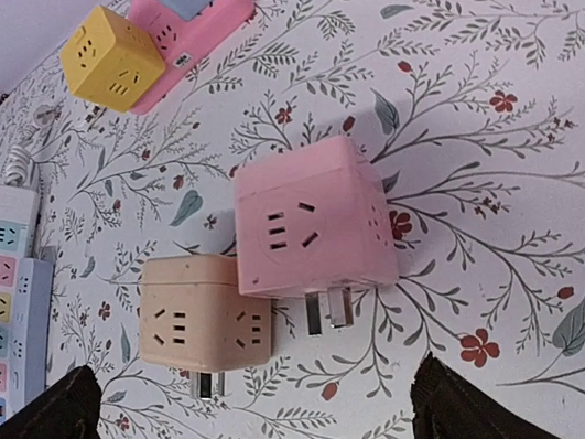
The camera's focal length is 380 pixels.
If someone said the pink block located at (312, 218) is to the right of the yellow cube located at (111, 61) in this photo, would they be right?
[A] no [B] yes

B

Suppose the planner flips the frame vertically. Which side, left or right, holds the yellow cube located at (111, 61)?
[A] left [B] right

A

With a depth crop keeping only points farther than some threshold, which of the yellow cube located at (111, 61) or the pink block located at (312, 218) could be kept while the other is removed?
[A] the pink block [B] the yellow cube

B

